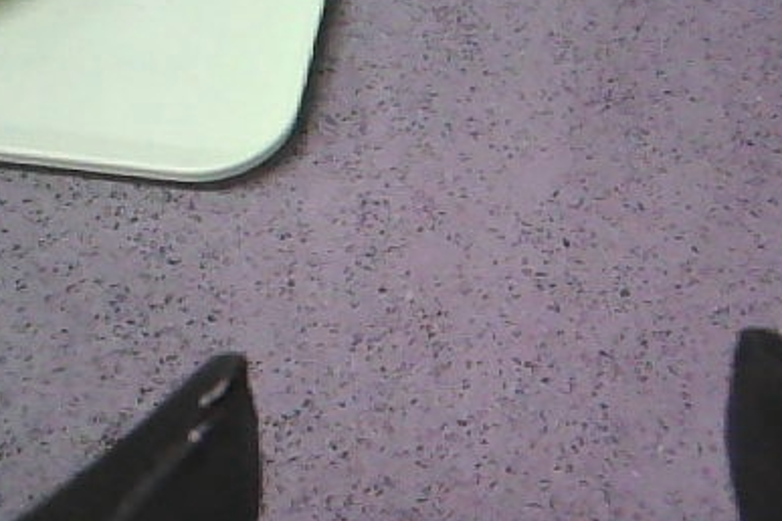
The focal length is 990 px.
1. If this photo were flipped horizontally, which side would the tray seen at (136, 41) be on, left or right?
right
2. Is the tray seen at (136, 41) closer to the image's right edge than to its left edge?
no
